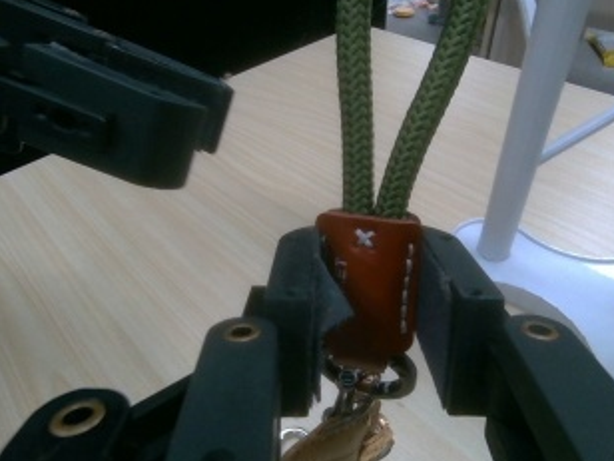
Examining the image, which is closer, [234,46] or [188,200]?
[188,200]

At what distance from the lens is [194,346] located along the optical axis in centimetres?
25.8

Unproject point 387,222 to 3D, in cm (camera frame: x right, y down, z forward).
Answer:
(1.5, -0.1, 8.0)

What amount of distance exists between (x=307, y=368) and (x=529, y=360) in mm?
33

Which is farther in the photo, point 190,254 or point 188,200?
point 188,200

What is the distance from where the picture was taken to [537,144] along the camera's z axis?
0.21 meters

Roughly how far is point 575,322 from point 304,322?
0.740 ft

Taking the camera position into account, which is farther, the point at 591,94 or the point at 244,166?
the point at 591,94

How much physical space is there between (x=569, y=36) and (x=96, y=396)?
20.8 centimetres

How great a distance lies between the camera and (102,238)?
32.9 centimetres

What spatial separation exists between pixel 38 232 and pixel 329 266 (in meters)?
0.33

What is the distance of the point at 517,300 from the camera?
25.6 cm

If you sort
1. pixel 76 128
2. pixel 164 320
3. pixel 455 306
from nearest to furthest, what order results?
pixel 455 306, pixel 76 128, pixel 164 320

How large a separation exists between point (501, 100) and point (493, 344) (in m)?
0.43

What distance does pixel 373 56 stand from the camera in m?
0.53

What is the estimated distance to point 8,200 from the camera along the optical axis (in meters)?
0.37

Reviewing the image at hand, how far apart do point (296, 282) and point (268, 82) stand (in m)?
0.47

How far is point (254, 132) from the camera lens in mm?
423

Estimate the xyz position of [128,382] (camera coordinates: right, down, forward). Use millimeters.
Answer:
(-99, 84, 244)

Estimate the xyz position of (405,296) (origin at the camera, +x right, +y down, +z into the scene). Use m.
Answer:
(0.020, 0.013, 0.086)

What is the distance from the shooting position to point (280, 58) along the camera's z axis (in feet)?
1.79

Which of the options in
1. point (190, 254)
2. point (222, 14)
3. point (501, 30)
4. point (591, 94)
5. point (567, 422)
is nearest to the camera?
point (567, 422)

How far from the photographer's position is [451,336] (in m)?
0.07
